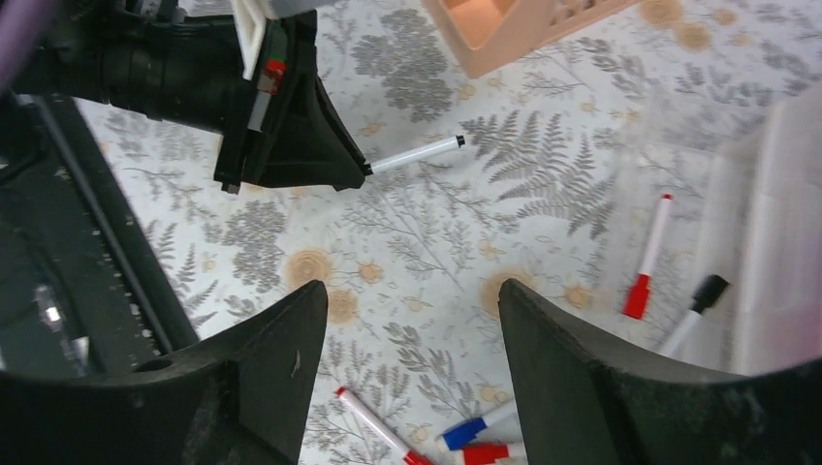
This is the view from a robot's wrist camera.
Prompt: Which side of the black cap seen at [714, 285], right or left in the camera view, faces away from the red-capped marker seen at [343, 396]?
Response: right

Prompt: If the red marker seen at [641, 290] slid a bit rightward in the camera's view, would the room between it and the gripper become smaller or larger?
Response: larger

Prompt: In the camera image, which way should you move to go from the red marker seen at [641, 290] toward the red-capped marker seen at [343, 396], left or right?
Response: left

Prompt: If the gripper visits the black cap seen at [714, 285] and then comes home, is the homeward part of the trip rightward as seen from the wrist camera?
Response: no

